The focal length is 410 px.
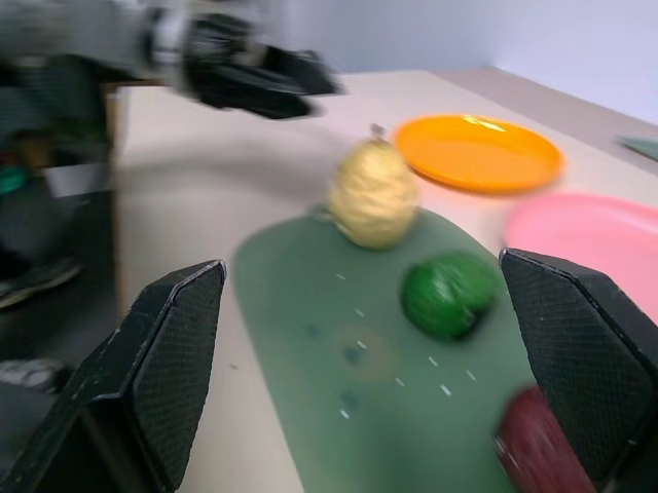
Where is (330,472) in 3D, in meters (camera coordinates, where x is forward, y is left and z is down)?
(0.199, -0.003, 0.112)

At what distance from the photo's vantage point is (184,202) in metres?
0.398

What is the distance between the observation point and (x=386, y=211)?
1.000 ft

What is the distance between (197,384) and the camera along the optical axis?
0.079 meters

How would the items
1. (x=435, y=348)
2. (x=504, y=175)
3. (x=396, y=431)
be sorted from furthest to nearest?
(x=504, y=175) > (x=435, y=348) > (x=396, y=431)

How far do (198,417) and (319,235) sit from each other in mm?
282

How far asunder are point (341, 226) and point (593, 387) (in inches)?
10.31

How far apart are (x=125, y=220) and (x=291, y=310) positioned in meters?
0.196

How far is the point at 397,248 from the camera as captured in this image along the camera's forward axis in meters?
0.347

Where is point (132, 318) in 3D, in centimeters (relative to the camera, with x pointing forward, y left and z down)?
(6.8, 3.2, 1.2)

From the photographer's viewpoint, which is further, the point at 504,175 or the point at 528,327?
the point at 504,175

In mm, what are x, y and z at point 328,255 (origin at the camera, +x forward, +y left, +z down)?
(336, -4, 8)

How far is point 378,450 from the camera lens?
20.7cm

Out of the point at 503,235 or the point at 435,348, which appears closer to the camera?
the point at 435,348

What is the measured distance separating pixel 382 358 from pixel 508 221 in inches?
7.76

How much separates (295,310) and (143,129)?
38.6cm

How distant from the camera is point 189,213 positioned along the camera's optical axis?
0.384m

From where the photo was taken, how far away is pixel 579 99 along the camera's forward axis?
0.725 m

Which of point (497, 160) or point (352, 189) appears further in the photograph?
point (497, 160)

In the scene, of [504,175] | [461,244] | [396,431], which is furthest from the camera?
[504,175]

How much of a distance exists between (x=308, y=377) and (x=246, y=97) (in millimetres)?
193

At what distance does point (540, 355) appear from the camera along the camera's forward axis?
0.083m

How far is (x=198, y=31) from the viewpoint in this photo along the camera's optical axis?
27.4 centimetres
